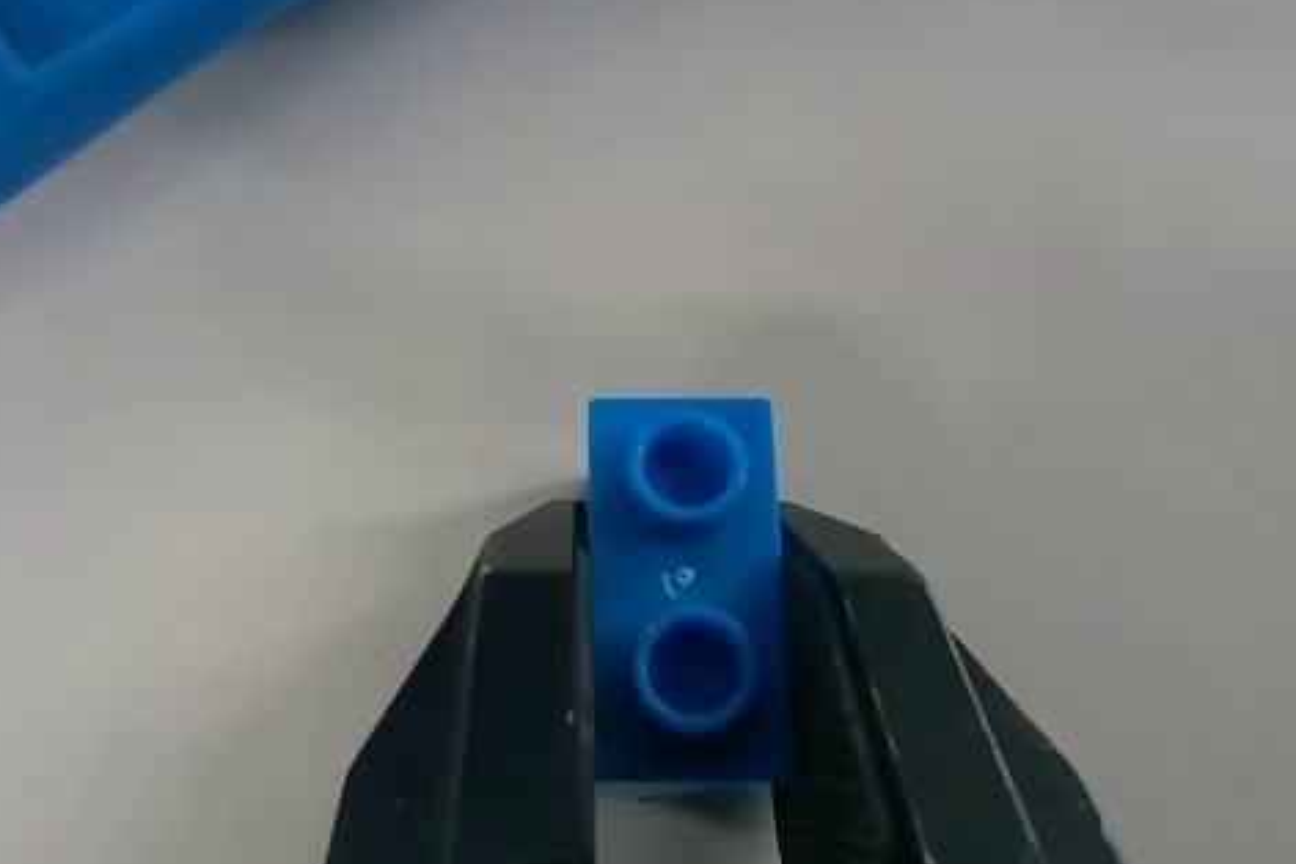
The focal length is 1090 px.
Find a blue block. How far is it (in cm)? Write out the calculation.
Pixel: (683, 469)
Opposite edges: (677, 399), (694, 787)
Span in pixels = sqrt((694 - 677)^2 + (787 - 399)^2) = 388 px
Actual span ≈ 3.1 cm
Distance from the camera = focal length * actual span / span in pixels = 1090 * 3.1 / 388 = 8.7 cm
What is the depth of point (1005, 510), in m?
0.109
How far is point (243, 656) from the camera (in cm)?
10.9
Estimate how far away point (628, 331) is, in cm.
12.0
